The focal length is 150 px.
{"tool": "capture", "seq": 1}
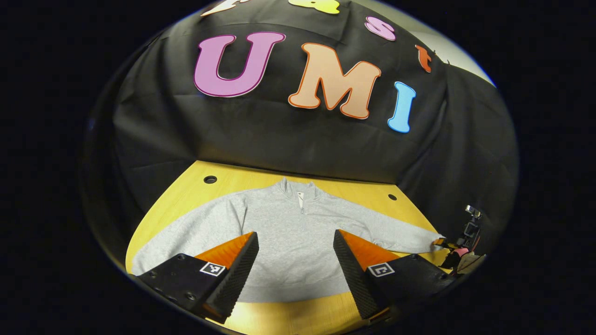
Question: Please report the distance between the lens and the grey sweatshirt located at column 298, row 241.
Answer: 0.358 m

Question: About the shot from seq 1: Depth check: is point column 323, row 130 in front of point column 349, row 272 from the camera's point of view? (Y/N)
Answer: N

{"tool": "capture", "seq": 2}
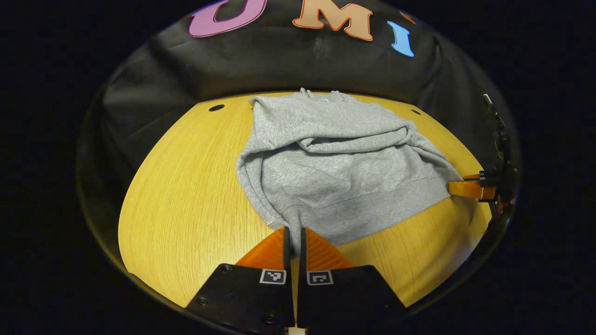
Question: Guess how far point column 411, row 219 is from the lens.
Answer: 0.150 m

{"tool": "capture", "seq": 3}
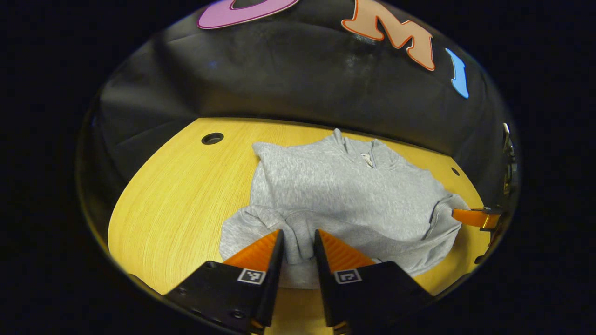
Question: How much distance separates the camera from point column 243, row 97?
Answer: 0.328 m

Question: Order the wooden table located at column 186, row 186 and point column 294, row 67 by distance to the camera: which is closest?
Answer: The wooden table located at column 186, row 186

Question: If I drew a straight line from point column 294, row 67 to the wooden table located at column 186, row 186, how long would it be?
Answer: 0.343 m

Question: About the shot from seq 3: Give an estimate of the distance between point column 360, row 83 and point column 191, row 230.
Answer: 0.446 m

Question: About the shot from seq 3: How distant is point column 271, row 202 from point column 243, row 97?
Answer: 0.322 m

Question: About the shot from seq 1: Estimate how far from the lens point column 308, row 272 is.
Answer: 0.272 m

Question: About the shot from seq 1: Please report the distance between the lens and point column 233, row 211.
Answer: 0.394 m

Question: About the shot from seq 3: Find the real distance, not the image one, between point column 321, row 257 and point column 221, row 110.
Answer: 0.447 m

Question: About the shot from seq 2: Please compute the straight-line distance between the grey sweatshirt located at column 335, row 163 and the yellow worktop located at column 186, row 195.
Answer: 0.227 m

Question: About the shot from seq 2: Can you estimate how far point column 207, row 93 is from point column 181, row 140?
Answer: 0.318 m

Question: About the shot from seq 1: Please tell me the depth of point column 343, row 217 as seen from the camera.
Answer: 0.448 m

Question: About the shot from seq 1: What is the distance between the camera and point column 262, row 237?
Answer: 0.350 m

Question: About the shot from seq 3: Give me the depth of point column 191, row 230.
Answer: 0.136 m

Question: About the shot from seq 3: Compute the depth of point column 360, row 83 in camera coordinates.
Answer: 0.270 m

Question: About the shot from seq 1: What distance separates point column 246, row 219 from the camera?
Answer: 0.390 m

